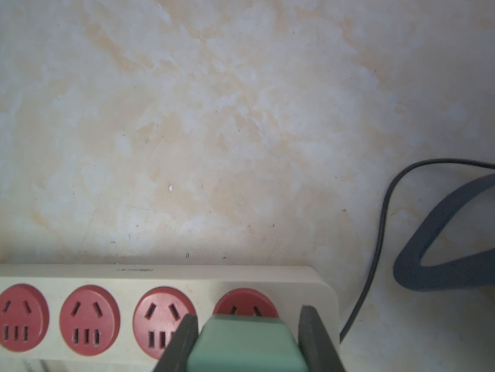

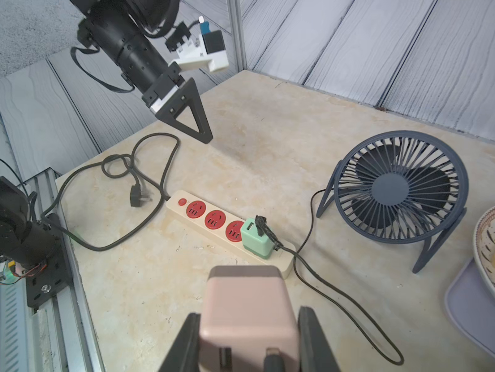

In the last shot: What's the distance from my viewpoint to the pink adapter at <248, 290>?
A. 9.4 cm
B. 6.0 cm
A
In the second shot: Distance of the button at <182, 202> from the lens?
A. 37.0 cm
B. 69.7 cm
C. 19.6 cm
A
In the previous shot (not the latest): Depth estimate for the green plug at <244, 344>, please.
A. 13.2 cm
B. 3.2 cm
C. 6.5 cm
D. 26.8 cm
C
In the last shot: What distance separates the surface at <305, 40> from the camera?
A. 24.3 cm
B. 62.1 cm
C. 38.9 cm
B
